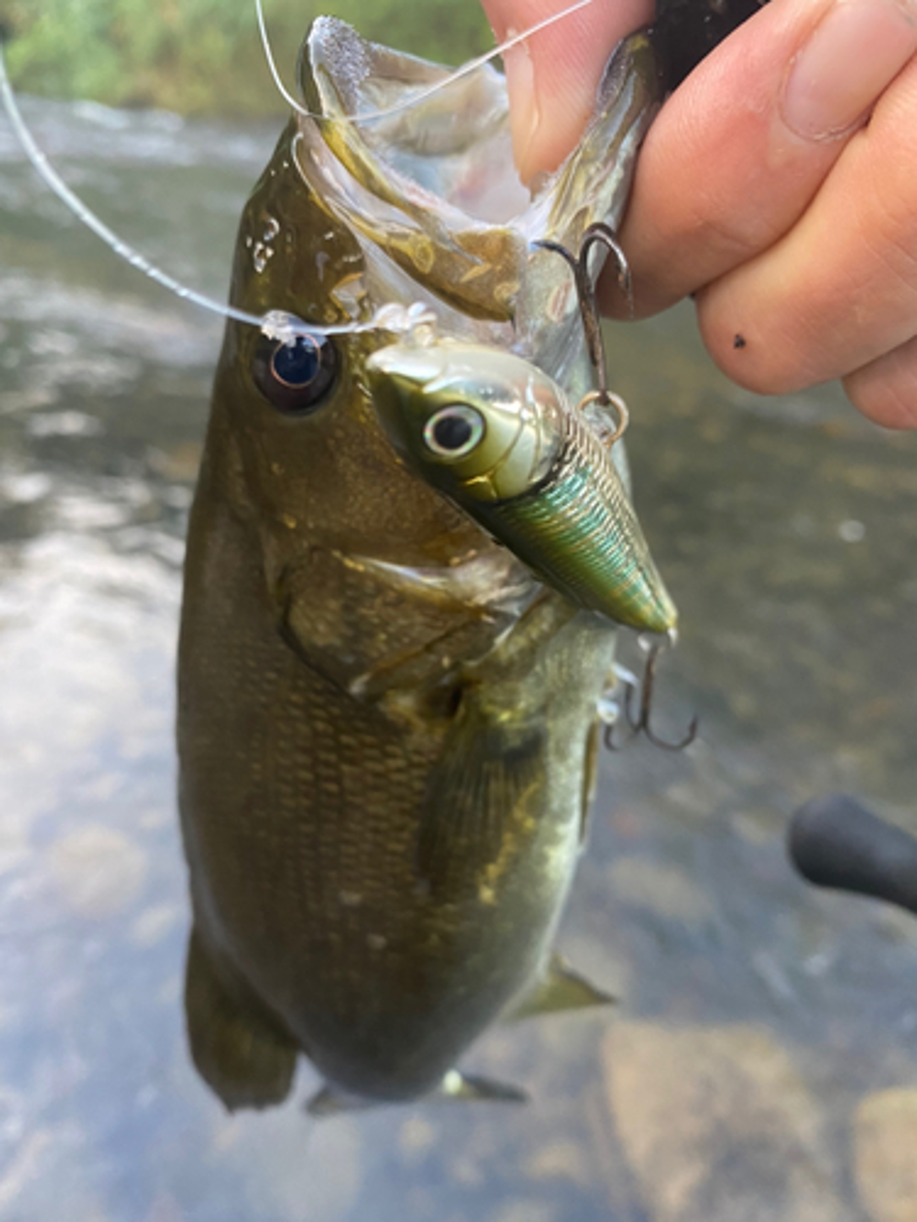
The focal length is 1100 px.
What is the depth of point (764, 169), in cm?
14.8
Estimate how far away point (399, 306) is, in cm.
14.8
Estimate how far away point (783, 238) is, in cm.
15.6
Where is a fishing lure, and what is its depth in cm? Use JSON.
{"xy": [522, 472], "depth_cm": 11.8}
